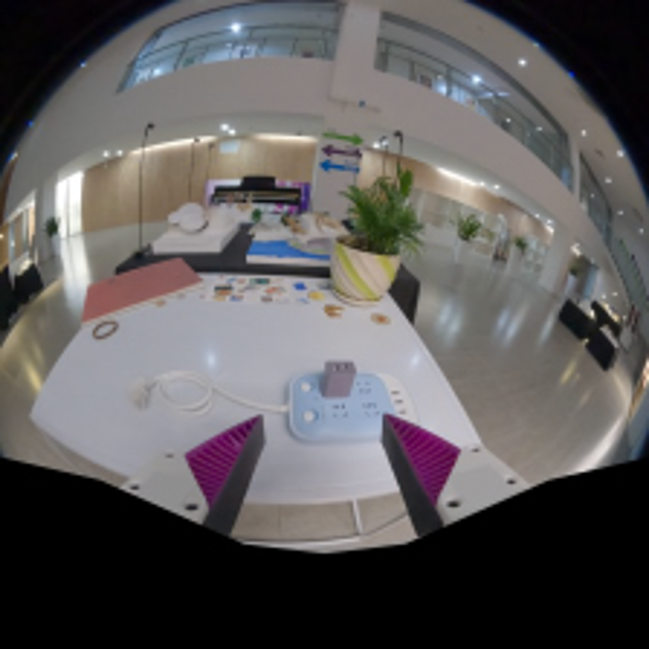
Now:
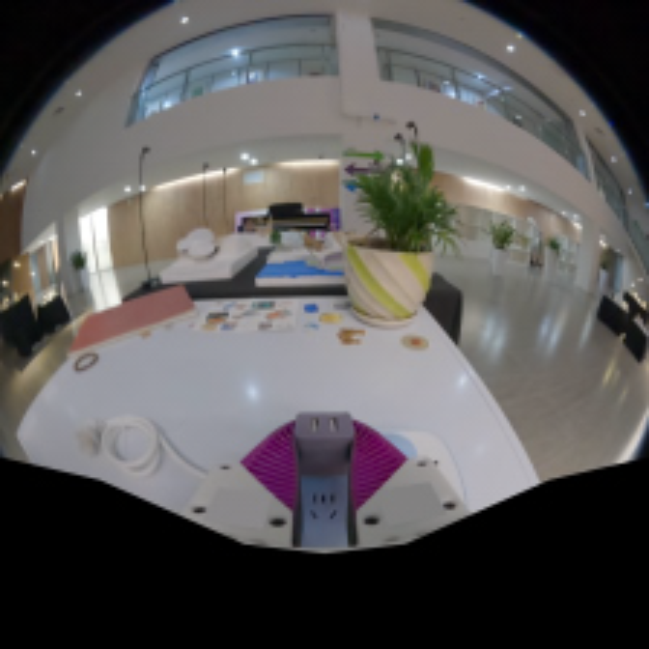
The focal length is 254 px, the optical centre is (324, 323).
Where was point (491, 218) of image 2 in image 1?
[459, 210]
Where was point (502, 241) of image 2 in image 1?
[468, 233]
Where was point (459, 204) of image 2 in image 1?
[429, 191]
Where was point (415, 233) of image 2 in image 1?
[389, 241]
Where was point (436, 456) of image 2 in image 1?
[397, 390]
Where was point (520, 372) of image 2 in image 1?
[470, 356]
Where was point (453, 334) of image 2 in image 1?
[410, 316]
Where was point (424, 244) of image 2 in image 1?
[395, 250]
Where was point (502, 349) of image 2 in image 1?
[457, 334]
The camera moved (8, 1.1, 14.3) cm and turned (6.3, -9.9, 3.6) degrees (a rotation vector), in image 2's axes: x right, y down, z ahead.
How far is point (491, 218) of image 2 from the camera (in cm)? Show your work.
Match in image 1: (459, 210)
Lens distortion: too large to triangulate
Depth ≈ 486.0 cm
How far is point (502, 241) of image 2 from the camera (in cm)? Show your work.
Match in image 1: (468, 233)
Lens distortion: too large to triangulate
Depth ≈ 391.7 cm
